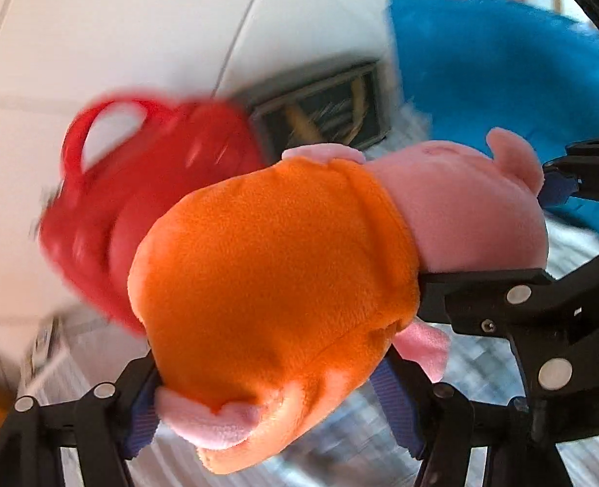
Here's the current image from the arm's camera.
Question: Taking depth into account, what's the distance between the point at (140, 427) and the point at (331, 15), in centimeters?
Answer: 74.4

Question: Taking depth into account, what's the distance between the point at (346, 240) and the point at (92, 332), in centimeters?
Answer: 50.4

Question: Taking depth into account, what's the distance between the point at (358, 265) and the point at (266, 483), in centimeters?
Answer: 27.8

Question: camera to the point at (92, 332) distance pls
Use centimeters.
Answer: 40.5

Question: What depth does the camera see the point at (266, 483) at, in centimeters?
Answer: 23.1

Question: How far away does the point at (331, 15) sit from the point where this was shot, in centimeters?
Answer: 53.2

